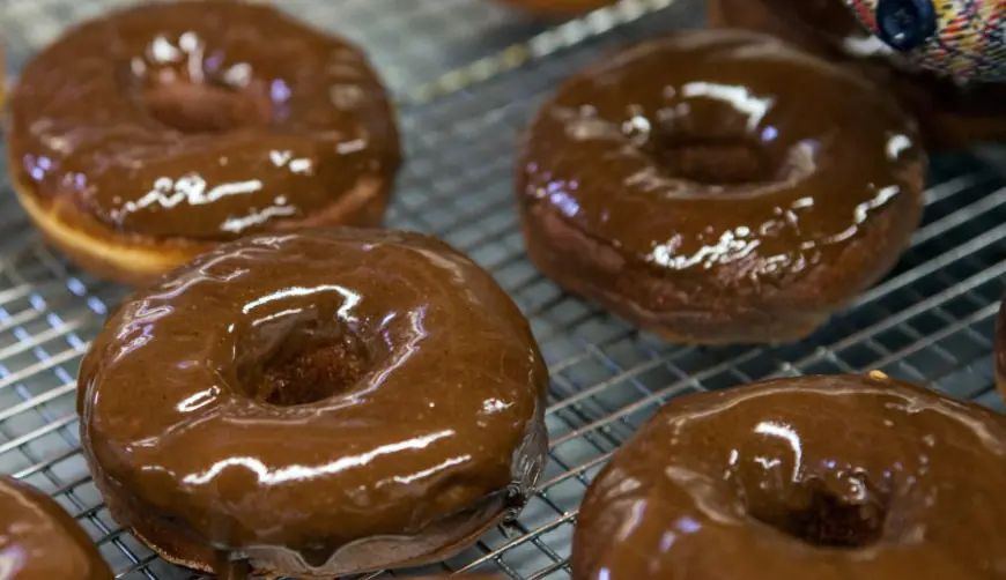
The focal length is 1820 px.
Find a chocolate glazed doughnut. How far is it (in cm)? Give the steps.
Pixel: (718, 187)
Endpoints: (517, 184), (919, 187)
Span in pixels = √((919 - 517)² + (187 - 184)²) = 402 px
Real span ≈ 9.0 cm
Depth = focal length × real span / span in pixels = 1820 × 9.0 / 402 = 40.7 cm
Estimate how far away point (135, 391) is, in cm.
34.6
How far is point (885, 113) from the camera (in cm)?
41.7
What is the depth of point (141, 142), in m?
0.419
